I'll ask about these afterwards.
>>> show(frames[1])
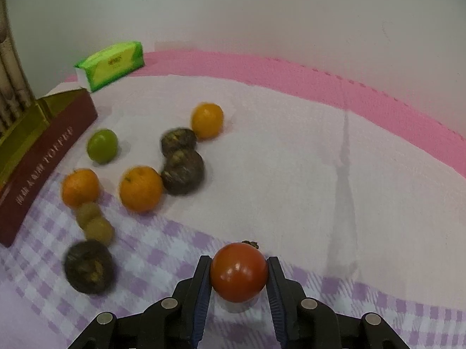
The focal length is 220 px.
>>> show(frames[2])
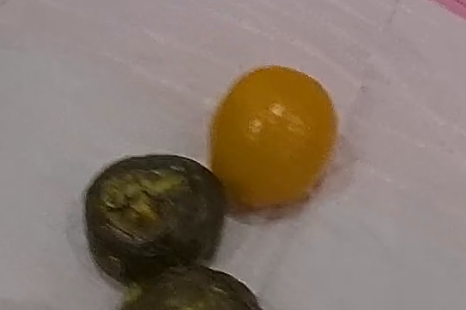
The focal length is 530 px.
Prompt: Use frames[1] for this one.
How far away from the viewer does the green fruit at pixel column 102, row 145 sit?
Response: 19 centimetres.

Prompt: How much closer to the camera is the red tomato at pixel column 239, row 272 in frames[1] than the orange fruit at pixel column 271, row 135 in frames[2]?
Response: 3 centimetres.

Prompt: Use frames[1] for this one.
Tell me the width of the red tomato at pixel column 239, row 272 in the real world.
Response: 3 centimetres.

